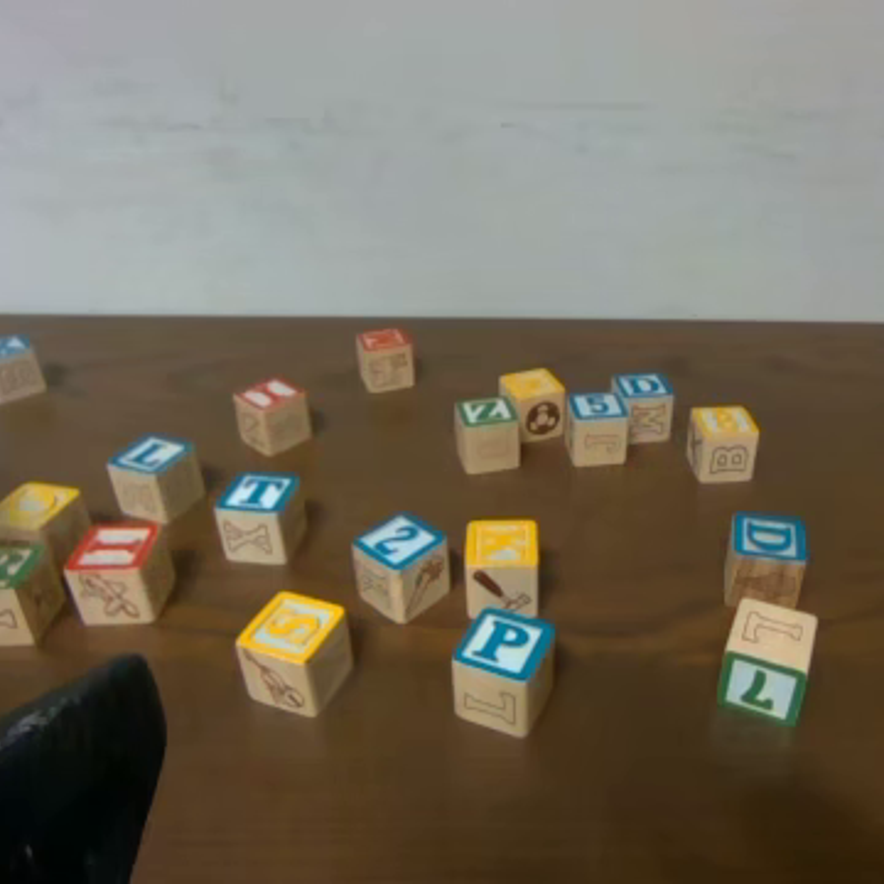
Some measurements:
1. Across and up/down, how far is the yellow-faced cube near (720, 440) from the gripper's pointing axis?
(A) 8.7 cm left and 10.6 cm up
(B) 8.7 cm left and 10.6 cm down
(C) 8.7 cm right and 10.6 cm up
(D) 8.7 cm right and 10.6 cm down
D
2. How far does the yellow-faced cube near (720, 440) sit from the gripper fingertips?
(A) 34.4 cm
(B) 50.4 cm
A
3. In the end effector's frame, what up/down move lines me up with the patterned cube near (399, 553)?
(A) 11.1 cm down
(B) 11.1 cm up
A
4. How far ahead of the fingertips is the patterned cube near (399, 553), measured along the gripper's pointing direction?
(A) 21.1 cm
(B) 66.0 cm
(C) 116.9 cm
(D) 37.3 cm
A
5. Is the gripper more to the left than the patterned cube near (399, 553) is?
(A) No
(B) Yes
A
